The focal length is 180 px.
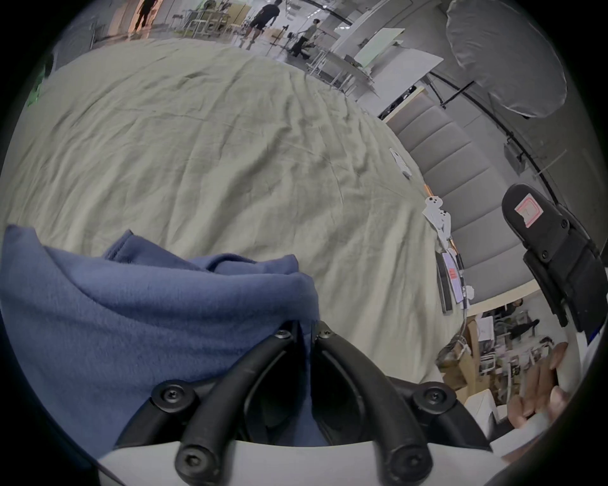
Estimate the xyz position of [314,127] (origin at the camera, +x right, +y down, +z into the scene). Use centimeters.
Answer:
(2.1, -23.2, 31.1)

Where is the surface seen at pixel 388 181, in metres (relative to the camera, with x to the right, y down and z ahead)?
(0.205, -0.153, 0.395)

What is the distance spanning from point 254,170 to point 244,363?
0.18 metres

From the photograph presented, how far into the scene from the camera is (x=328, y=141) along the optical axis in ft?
1.02

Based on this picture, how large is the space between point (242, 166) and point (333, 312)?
0.17 meters

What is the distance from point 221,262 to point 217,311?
0.05m

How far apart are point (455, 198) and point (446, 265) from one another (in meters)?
0.38

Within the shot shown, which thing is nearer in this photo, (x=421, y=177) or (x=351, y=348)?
(x=351, y=348)

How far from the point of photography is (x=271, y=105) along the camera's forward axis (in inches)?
10.48

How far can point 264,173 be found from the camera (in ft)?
0.61

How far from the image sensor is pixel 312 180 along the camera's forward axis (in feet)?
0.75

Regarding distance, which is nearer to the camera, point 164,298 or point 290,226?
point 164,298

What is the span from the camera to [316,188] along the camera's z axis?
22.6 centimetres

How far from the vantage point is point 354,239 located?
0.23 meters

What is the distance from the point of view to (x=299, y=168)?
0.22 meters

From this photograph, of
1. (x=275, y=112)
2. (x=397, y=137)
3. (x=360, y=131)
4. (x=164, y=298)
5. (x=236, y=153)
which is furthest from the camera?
(x=397, y=137)

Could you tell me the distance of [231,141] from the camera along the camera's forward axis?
0.584 feet
